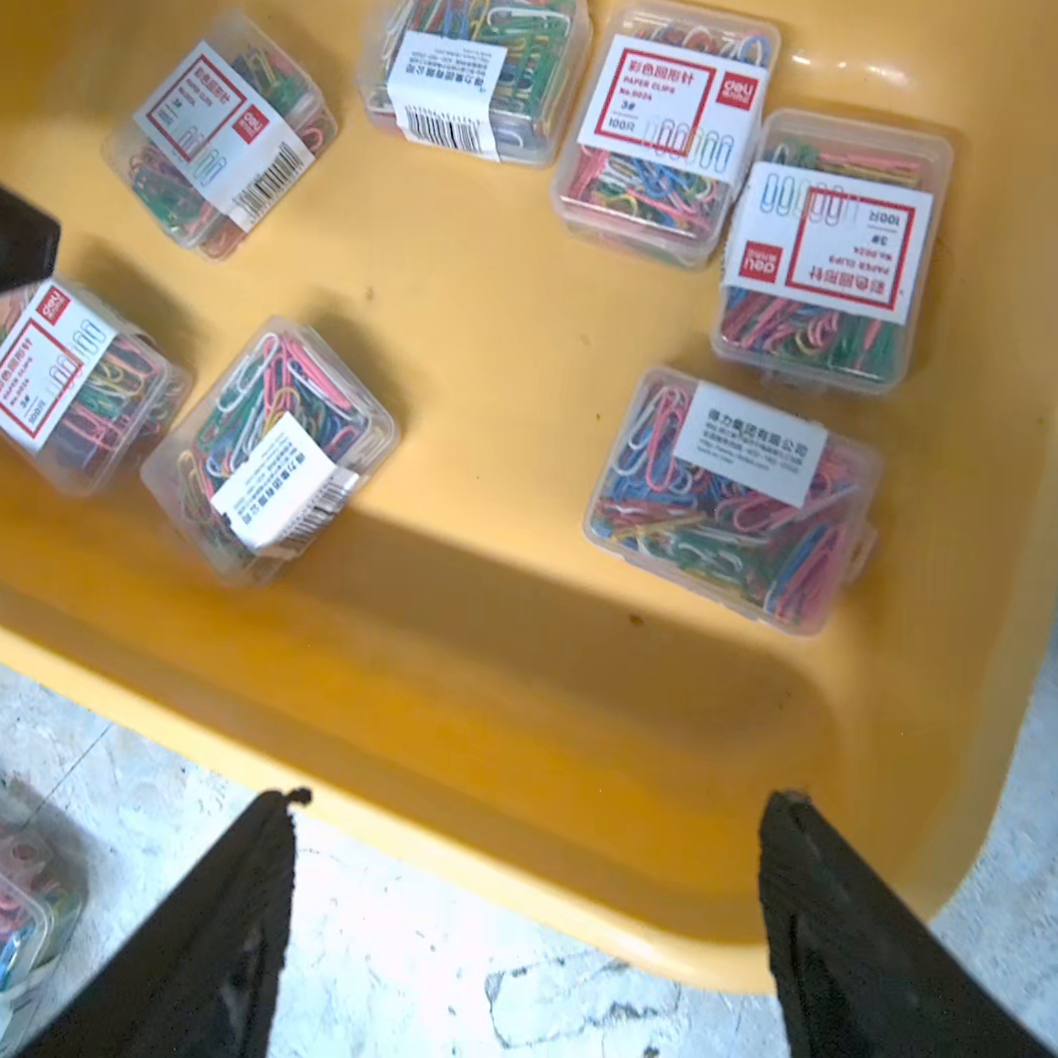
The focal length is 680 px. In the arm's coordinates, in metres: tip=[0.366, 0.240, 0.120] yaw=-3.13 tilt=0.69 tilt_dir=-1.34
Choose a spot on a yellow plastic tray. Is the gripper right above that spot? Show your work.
Yellow plastic tray: pixel (549, 725)
Where the gripper would land: (584, 713)
Gap right in the picture ≈ -0.010 m
Gap up in the picture ≈ -0.003 m
Picture right, in the arm's axes = (cos(yaw), sin(yaw)) = (cos(-3.13), sin(-3.13)) = (-1.000, -0.012)
Picture up, in the arm's axes = (-sin(yaw), cos(yaw)) = (0.012, -1.000)
Move = gap right × picture right + gap up × picture up = -0.010 × (-1.000, -0.012) + (-0.003) × (0.012, -1.000) = (0.010, 0.003) m
New position = tip + move = (0.366, 0.240) + (0.010, 0.003) = (0.376, 0.243) m
Length of the move = √(0.010² + 0.003²) = 0.010 m
Lined up (within 0.02 m)? 0.010 < 0.02, so yes
